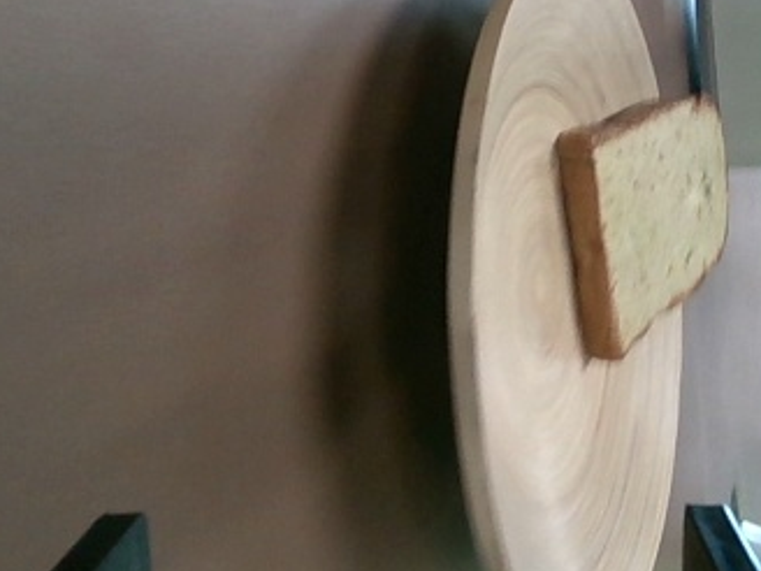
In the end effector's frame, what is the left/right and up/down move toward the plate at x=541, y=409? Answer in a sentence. In the gripper's own frame, pointing the fingers straight at the plate at x=541, y=409 calls for a shift of 3.5 cm to the right and 4.1 cm down.
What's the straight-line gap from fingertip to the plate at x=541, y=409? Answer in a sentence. I'd put it at 19.0 cm.
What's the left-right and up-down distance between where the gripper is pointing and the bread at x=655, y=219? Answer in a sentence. You'd go 9.6 cm to the right and 2.2 cm up.
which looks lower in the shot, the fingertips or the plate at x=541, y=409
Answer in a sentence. The fingertips are lower in the shot.
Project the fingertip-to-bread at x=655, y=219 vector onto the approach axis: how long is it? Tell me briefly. Approximately 27.8 cm.
